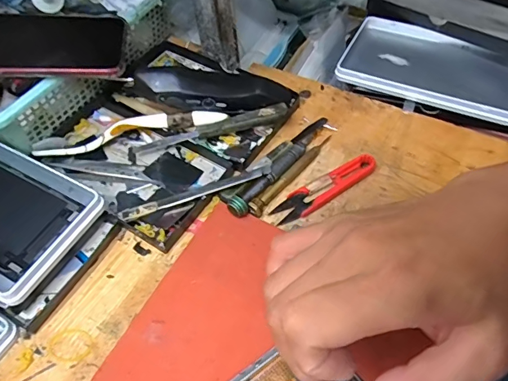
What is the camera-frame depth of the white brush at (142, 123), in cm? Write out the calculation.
Edges: (31, 154), (216, 111)
True size parallel to the image plane ≈ 17.9 cm
Apparent size = sqrt((216 - 31)^2 + (154 - 111)^2) = 190 px
Focal length ≈ 450 px
Distance from the camera = focal length * true size / apparent size = 450 * 17.9 / 190 = 42.4 cm
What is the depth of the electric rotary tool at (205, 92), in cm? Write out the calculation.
Edges: (134, 84), (297, 97)
True size parallel to the image plane ≈ 15.4 cm
Apparent size = sqrt((297 - 134)^2 + (97 - 84)^2) = 164 px
Distance from the camera = focal length * true size / apparent size = 450 * 15.4 / 164 = 42.3 cm
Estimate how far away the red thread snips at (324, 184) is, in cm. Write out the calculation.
Edges: (276, 225), (376, 163)
True size parallel to the image plane ≈ 10.1 cm
Apparent size = sqrt((376 - 276)^2 + (225 - 163)^2) = 118 px
Distance from the camera = focal length * true size / apparent size = 450 * 10.1 / 118 = 38.5 cm
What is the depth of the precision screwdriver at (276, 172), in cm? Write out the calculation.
Edges: (232, 213), (326, 118)
True size parallel to the image plane ≈ 11.9 cm
Apparent size = sqrt((326 - 232)^2 + (213 - 118)^2) = 134 px
Distance from the camera = focal length * true size / apparent size = 450 * 11.9 / 134 = 40.0 cm
